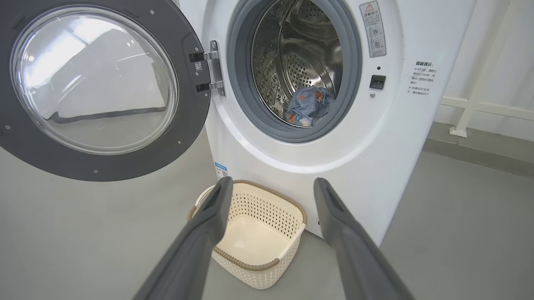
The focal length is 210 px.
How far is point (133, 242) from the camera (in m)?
0.635
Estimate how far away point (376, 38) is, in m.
0.322
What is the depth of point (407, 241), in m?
0.574
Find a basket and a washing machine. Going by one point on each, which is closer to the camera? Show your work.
Basket: pixel (255, 251), depth ≈ 58.2 cm
Washing machine: pixel (130, 71), depth ≈ 42.4 cm
Compare the depths: 42.4 < 58.2
Closer to the camera: washing machine
